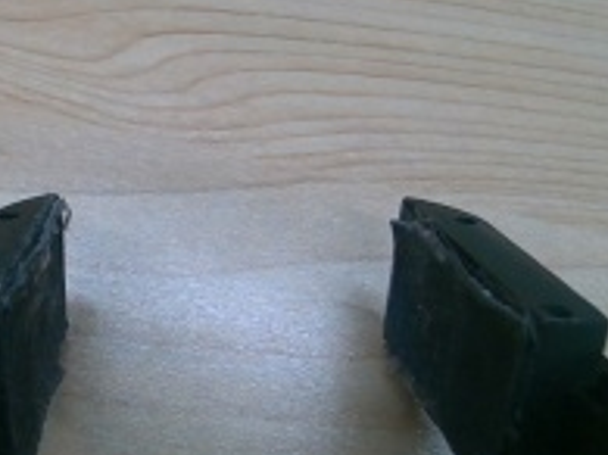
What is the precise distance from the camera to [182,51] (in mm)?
135

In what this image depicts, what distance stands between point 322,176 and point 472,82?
0.129 feet

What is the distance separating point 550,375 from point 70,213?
0.251 ft

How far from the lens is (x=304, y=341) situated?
4.30 inches

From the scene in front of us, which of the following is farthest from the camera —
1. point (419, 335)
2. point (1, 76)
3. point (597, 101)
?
point (597, 101)

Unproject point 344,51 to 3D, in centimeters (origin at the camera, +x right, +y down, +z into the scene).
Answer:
(0.8, -3.6, 14.2)

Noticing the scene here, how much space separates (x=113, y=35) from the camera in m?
0.134

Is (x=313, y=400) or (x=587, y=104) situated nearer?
(x=313, y=400)

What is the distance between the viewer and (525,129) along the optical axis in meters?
0.139

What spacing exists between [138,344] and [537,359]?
5.8 centimetres

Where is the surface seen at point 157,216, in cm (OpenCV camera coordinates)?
(-2.5, -0.2, 11.6)

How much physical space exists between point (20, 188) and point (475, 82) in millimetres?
91

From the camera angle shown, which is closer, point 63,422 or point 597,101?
point 63,422

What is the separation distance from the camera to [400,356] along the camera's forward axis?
106mm

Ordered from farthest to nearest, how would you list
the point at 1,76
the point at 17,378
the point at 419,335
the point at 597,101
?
the point at 597,101 → the point at 1,76 → the point at 419,335 → the point at 17,378

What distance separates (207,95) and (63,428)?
6.8 centimetres

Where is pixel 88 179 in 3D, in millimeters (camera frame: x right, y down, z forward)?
(-38, -9, 117)

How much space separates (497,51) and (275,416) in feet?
0.295

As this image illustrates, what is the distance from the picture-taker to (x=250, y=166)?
0.407 ft

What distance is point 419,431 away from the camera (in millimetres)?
106

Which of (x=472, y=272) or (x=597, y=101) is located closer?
(x=472, y=272)

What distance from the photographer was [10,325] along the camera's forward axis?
0.066m

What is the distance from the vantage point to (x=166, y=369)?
10.3 cm
